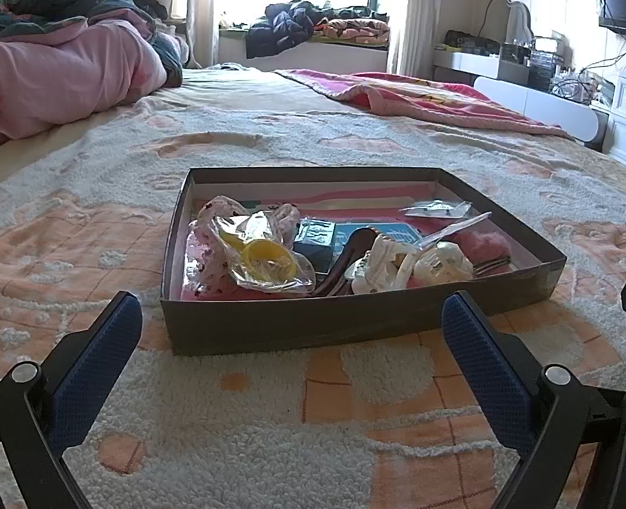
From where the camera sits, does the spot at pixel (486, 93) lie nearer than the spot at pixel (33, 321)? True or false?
False.
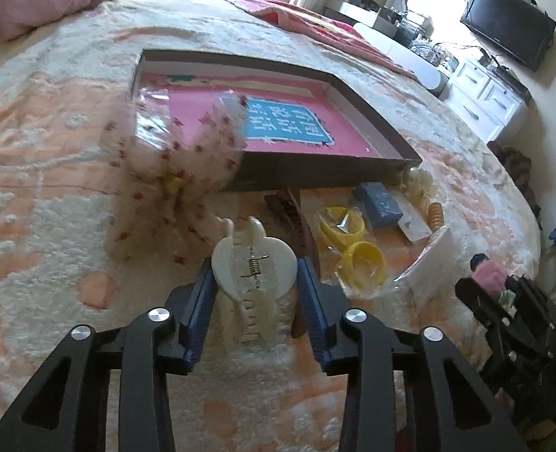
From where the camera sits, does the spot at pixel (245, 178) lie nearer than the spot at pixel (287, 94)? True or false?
True.
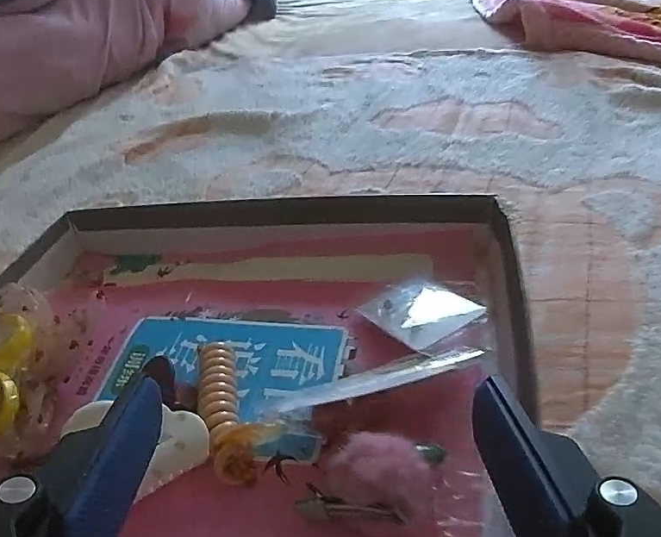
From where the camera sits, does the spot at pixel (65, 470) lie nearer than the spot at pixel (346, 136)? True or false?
True.
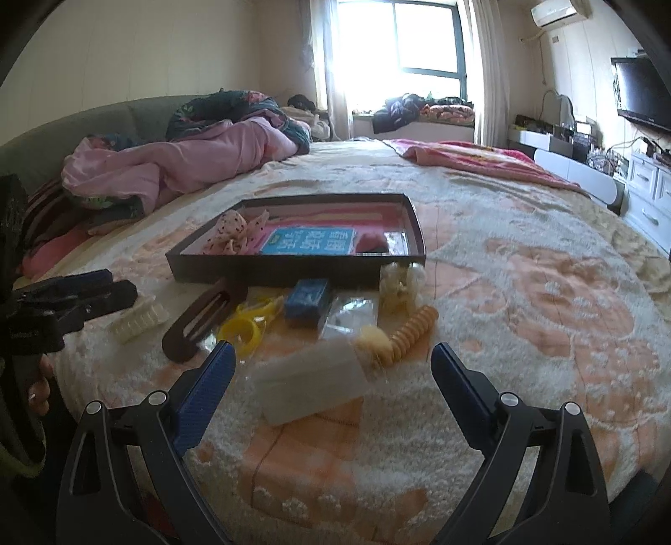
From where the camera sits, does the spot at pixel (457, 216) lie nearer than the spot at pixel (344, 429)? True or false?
False.
